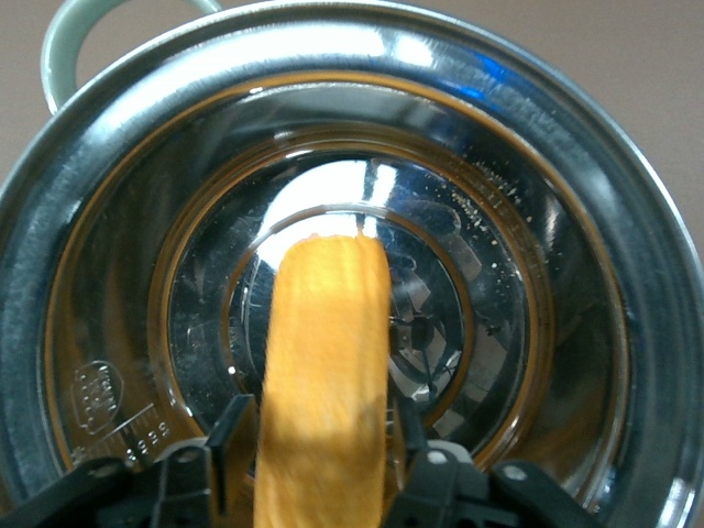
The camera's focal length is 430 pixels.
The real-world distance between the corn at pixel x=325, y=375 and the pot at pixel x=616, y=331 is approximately 9.8 cm.
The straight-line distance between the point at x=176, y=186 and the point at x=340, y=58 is 8.1 cm.
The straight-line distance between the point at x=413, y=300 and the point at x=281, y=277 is 6.0 cm.
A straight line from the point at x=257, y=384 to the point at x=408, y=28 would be 15.6 cm long.
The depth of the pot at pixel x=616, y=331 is 13.5 cm.
